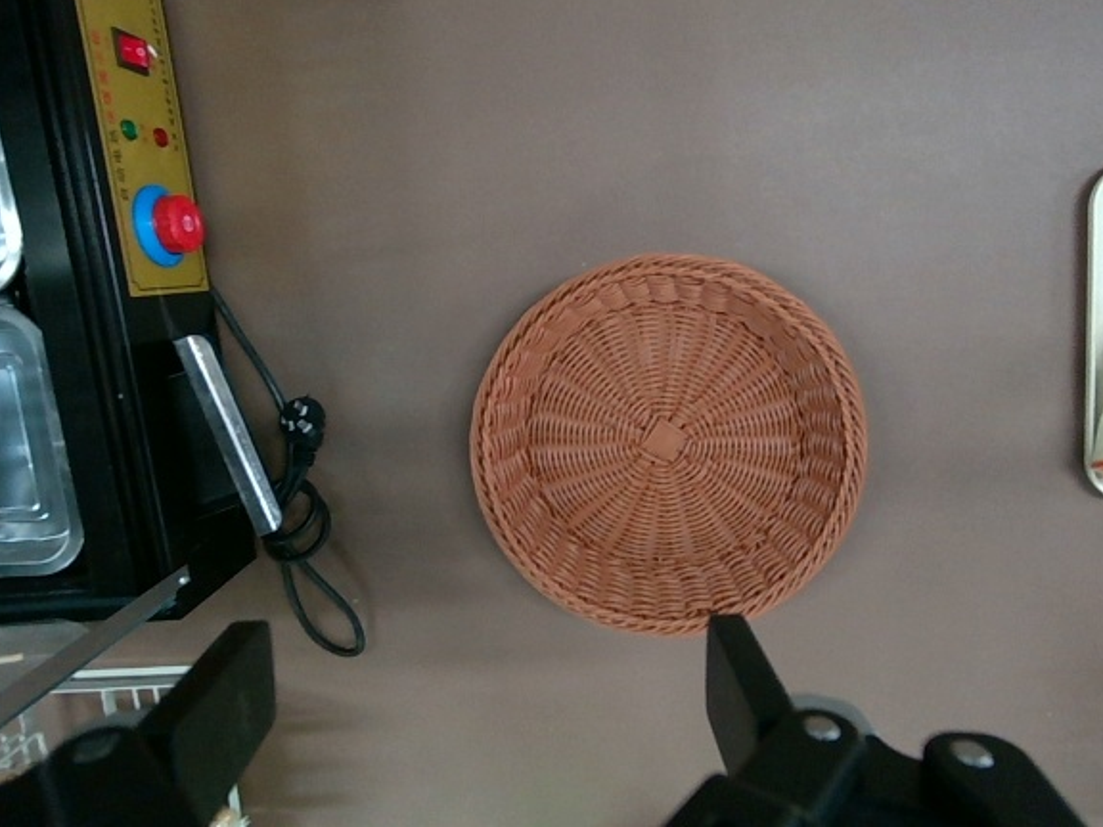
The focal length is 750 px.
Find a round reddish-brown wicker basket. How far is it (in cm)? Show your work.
Location: (669, 429)
Edges: (472, 444), (864, 444)
Span in pixels = 864 − 472 = 392 px
Actual span ≈ 29.2 cm
Depth = focal length × actual span ÷ span in pixels = 750 × 29.2 ÷ 392 = 55.9 cm
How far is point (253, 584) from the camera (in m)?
0.649
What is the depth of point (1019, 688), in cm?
62.4
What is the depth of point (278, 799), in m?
0.686
